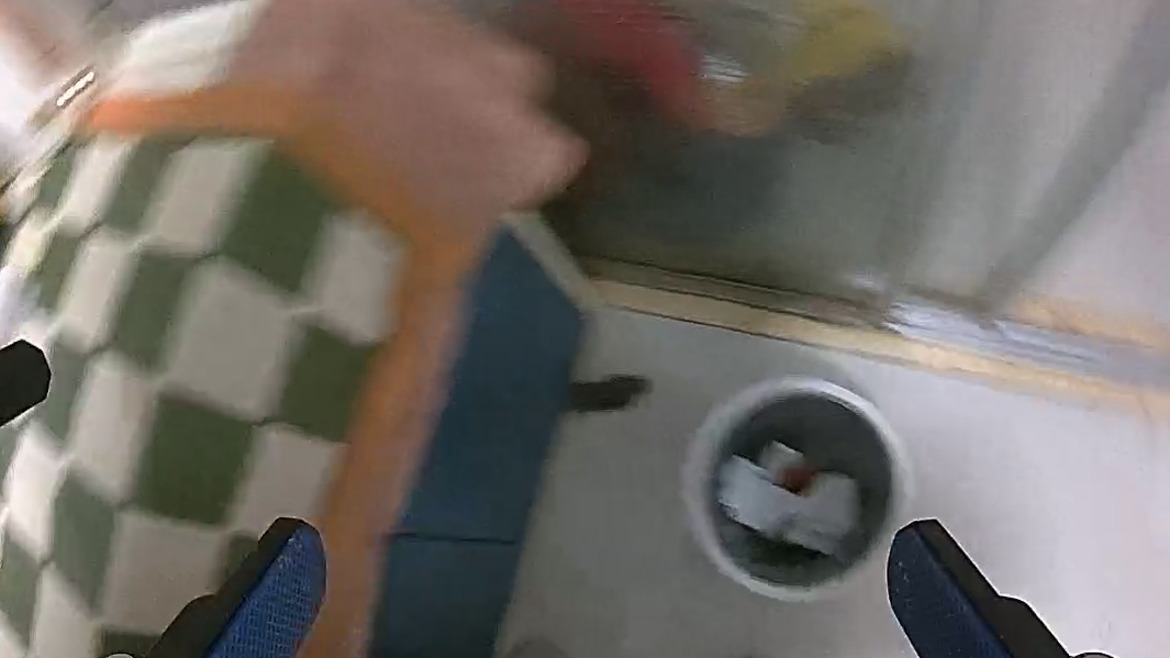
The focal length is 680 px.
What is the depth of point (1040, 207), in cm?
62.3
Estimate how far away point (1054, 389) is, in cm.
88.4
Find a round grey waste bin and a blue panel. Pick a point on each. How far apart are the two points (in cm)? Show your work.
Round grey waste bin: at (792, 481), depth ≈ 85.8 cm
Blue panel: at (490, 421), depth ≈ 73.6 cm
Difference in the image plane ≈ 38.5 cm
Depth difference = 85.8 − 73.6 = 12.2 cm
Straight-line distance = √(difference in the image plane² + depth difference²) = √(38.5² + 12.2²) = 40.4 cm
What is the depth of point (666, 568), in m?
0.953
